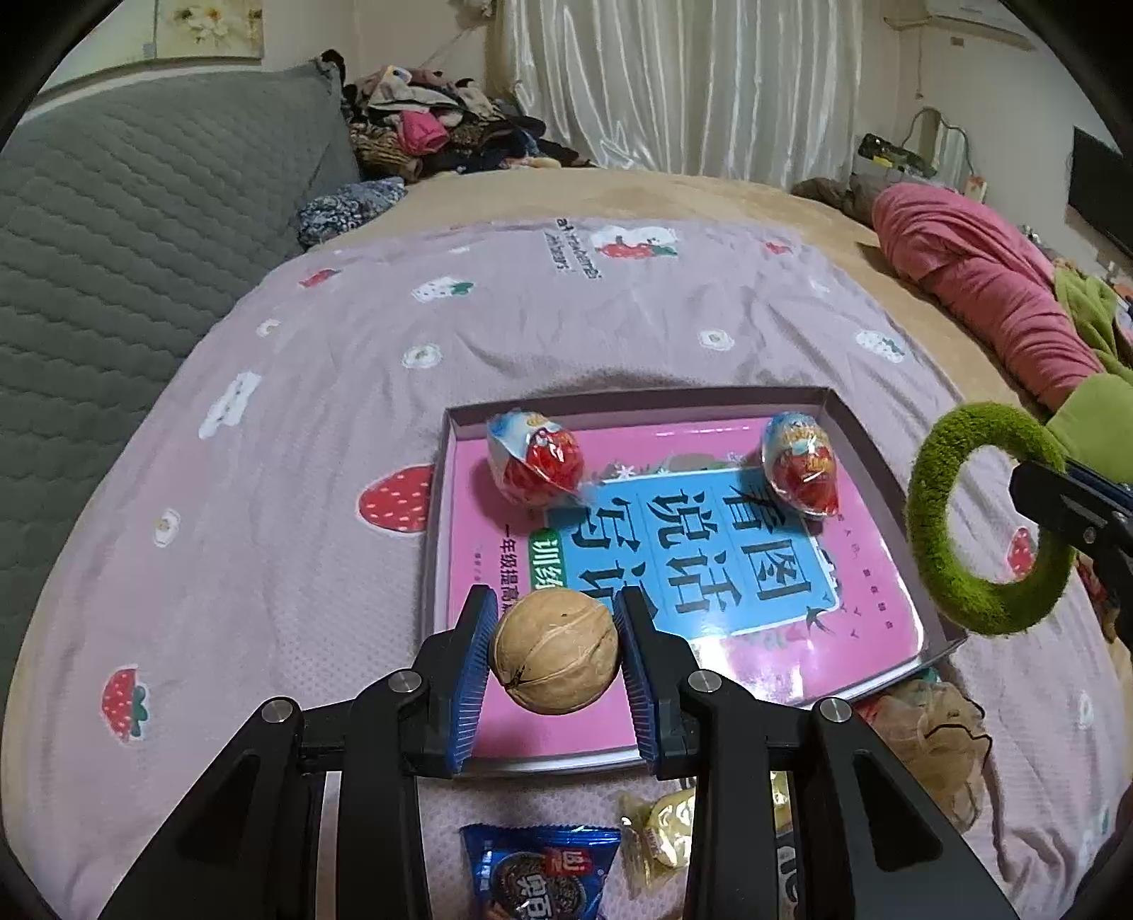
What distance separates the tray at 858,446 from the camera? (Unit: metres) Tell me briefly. The camera sees the tray at 858,446 at a depth of 0.278 metres.
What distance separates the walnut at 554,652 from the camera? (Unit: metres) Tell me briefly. The camera sees the walnut at 554,652 at a depth of 0.095 metres.
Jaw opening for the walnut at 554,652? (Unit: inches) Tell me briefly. The walnut at 554,652 is roughly 1.2 inches across.
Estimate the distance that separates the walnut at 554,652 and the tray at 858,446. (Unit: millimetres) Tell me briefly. From the walnut at 554,652 to the tray at 858,446 it is 302 millimetres.
